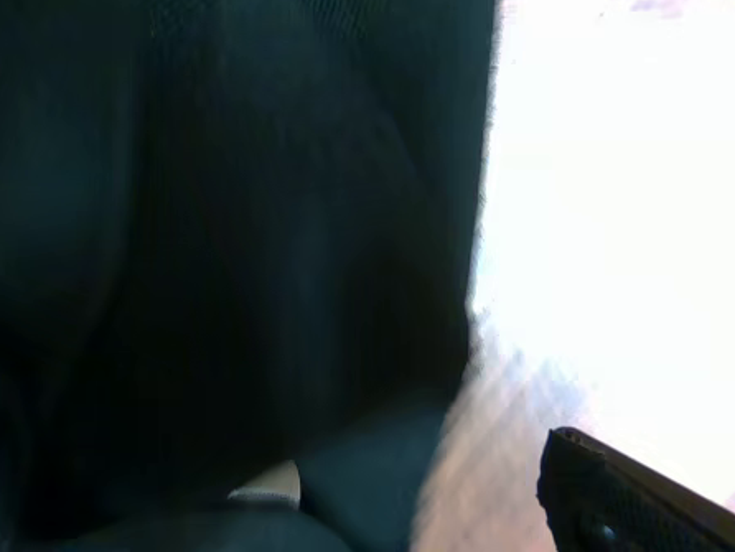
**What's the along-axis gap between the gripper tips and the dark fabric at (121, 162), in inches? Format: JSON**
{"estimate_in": 1.1}

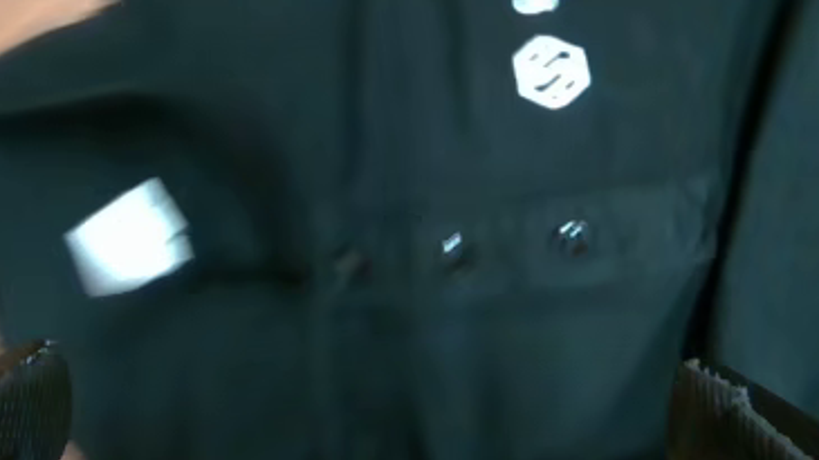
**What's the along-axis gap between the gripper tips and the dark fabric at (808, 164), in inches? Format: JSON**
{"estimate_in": 5.8}

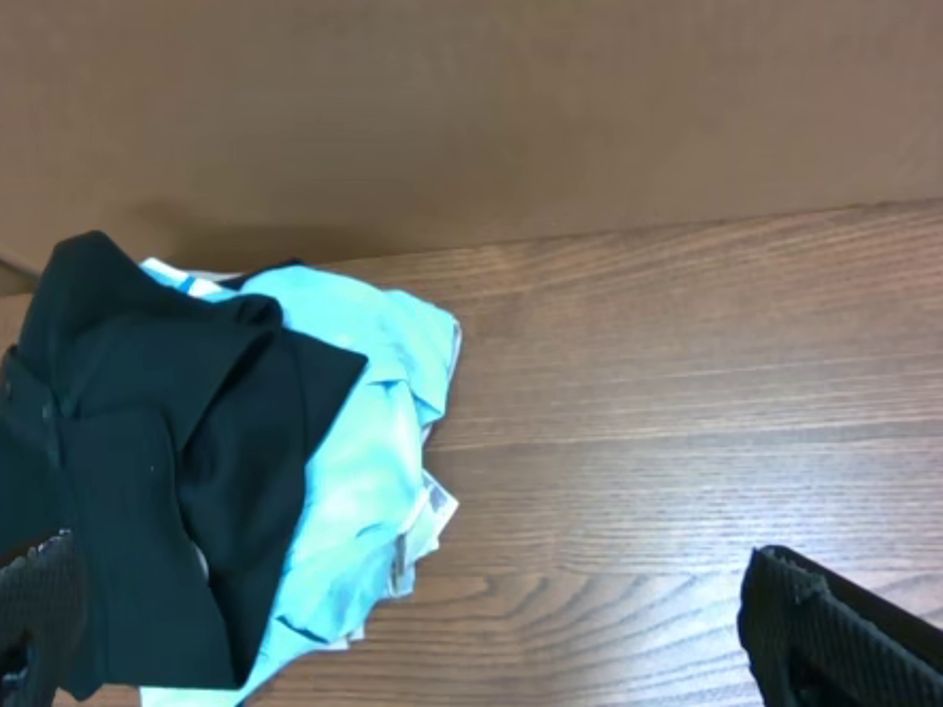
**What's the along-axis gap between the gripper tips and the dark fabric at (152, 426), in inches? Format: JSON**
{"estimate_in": 7.3}

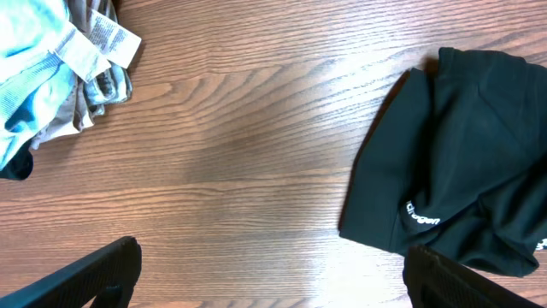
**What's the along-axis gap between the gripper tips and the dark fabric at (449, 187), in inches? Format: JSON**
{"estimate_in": 6.0}

